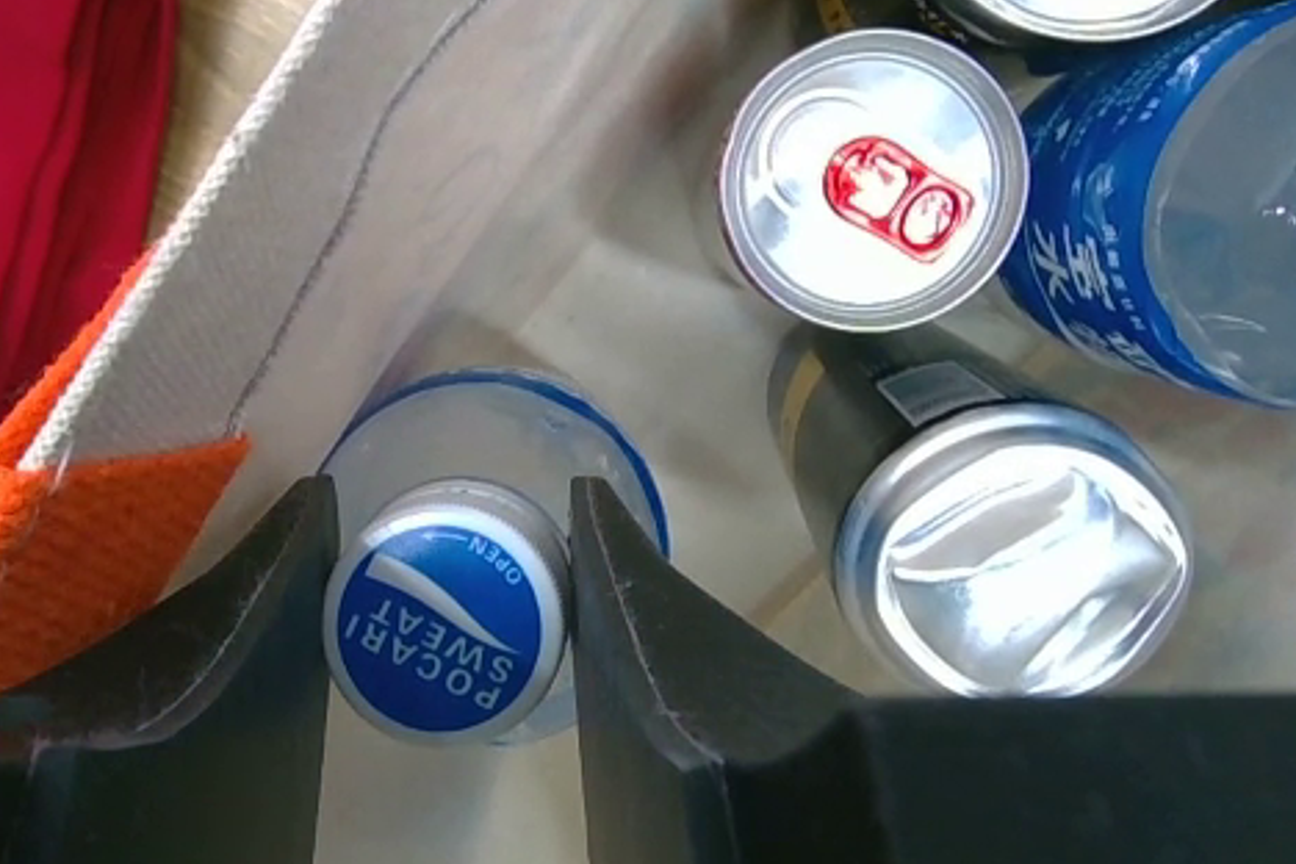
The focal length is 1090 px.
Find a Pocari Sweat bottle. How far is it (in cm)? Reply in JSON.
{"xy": [1194, 245], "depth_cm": 15.0}
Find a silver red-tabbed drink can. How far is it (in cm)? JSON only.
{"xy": [873, 153], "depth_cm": 18.6}
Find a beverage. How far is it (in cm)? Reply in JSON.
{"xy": [1003, 546], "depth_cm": 17.5}
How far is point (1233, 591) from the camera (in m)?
0.313
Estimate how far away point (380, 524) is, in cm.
12.3
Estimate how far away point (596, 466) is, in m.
0.162
